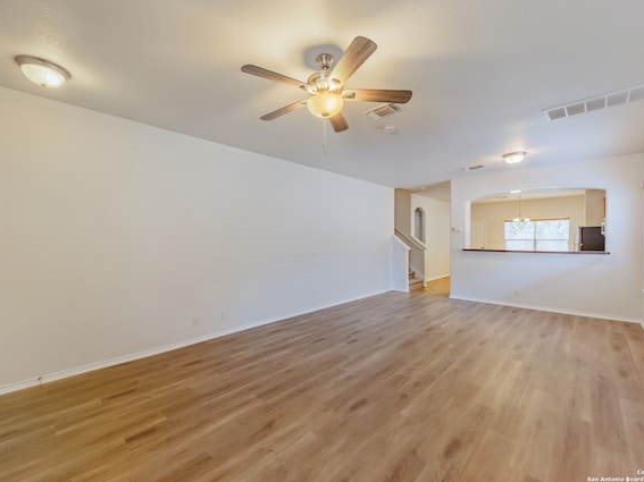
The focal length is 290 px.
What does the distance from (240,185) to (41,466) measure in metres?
3.31

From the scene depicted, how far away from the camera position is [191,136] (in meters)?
3.66

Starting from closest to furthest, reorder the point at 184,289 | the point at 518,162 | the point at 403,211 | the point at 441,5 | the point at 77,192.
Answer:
the point at 441,5 → the point at 77,192 → the point at 184,289 → the point at 518,162 → the point at 403,211

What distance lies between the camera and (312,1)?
161 cm

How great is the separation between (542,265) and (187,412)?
5938 millimetres

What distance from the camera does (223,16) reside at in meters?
1.72

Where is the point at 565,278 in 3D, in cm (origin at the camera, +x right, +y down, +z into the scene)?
(423, 65, 499)

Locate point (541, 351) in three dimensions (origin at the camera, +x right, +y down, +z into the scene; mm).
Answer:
(2575, 1295, 3372)

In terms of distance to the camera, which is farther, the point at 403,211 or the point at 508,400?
the point at 403,211

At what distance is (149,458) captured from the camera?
1.77 m

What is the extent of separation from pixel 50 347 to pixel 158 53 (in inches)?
112

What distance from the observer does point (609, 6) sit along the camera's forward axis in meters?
1.61

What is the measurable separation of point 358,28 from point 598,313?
18.9 ft

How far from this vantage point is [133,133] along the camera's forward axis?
3.22 m

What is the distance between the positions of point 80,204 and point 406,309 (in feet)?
16.4

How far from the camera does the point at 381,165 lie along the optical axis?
5022 mm

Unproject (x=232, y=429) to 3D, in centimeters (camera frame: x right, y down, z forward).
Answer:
(-64, 135, 205)

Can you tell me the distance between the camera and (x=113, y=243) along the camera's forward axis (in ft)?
10.1

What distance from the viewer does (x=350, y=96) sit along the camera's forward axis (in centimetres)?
210

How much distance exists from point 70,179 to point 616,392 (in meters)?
5.38

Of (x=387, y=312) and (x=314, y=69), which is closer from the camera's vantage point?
(x=314, y=69)

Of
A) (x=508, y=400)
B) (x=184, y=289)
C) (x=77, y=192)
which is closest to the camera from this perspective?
(x=508, y=400)

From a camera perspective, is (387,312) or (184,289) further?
(387,312)
